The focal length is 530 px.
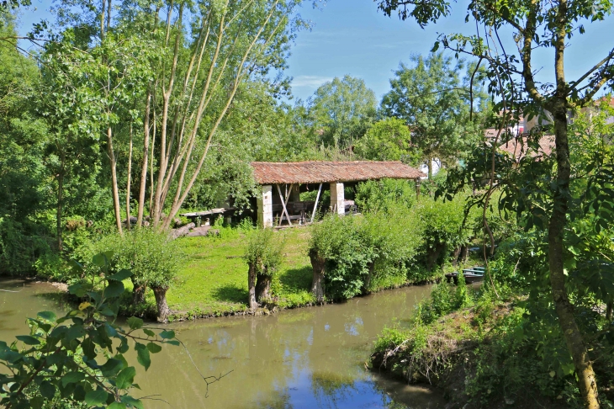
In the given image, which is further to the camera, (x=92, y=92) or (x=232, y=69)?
(x=232, y=69)

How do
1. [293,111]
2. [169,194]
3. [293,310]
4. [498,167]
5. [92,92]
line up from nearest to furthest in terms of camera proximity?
[498,167] < [92,92] < [293,310] < [169,194] < [293,111]

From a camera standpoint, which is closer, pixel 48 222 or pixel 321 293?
pixel 321 293

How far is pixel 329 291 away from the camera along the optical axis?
14750mm

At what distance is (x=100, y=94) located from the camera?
753 centimetres

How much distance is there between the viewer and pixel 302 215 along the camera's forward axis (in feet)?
80.1

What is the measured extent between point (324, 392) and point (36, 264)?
1121cm

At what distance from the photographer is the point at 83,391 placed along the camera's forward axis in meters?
1.79

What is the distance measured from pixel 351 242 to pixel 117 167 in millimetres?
8975

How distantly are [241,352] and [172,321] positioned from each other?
2.21 meters

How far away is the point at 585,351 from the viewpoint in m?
3.10

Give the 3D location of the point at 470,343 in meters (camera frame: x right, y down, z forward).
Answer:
(2.51, 2.13, 8.14)

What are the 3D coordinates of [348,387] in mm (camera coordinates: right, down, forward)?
(717, 3150, 9141)

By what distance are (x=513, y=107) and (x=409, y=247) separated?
12.5 m

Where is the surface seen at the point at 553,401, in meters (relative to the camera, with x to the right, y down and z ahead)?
(2.94, 2.34, 6.32)

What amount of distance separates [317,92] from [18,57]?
1263 inches

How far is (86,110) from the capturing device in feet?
23.7

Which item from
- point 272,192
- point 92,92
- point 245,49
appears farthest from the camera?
point 272,192

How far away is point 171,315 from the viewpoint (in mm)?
12484

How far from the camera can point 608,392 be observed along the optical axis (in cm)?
595

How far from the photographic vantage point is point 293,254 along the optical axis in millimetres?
17812

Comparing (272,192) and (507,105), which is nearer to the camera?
(507,105)

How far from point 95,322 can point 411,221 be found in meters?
15.1
